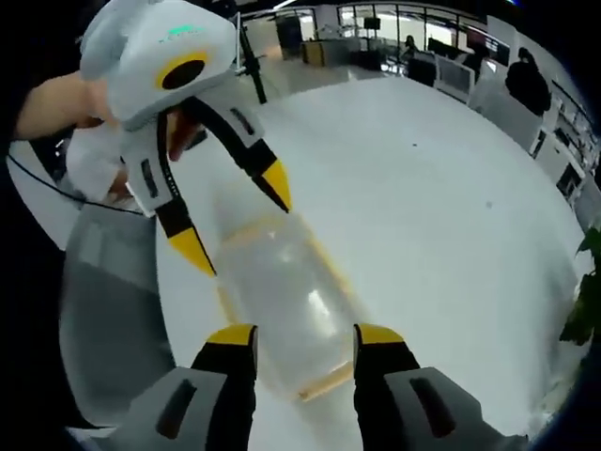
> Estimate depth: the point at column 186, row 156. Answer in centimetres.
I'd estimate 48.9 centimetres.
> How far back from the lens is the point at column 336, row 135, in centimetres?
Its depth is about 41.6 centimetres.
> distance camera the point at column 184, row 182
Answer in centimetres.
41.3 centimetres from the camera.
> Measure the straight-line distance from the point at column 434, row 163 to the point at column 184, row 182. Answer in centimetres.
57.3 centimetres
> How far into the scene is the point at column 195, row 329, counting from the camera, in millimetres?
230 millimetres.
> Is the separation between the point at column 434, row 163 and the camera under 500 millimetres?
yes
